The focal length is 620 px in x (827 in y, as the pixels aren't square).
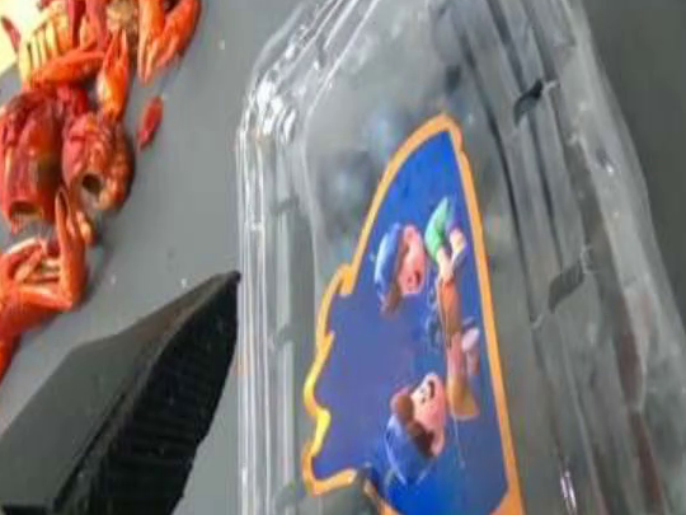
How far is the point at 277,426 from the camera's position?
204mm

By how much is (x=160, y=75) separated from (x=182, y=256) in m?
0.11

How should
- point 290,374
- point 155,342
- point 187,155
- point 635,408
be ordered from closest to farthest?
point 155,342, point 635,408, point 290,374, point 187,155

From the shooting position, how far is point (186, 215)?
0.939 feet

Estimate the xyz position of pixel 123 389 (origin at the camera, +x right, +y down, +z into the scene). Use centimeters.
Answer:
(-2.9, 1.3, 8.8)

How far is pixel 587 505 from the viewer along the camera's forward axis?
0.13 m

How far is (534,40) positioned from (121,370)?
0.14m

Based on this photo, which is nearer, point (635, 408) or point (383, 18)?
point (635, 408)

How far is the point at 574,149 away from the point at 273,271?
115 mm

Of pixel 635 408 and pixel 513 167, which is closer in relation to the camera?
pixel 635 408

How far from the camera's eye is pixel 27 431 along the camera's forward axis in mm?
84

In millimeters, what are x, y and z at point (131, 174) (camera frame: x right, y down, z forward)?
(-104, -31, 331)

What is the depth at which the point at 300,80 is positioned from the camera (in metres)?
0.26

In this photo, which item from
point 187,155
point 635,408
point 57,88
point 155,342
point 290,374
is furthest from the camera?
point 57,88

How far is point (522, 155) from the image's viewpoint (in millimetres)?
172

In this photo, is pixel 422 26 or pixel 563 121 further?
pixel 422 26

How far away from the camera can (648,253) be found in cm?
14.2

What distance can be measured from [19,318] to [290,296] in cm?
17.0

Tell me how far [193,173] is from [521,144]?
0.17 m

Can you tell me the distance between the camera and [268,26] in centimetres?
29.8

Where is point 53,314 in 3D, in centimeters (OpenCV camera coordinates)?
(-14.1, 2.2, 33.3)

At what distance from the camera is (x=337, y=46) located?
0.834 ft
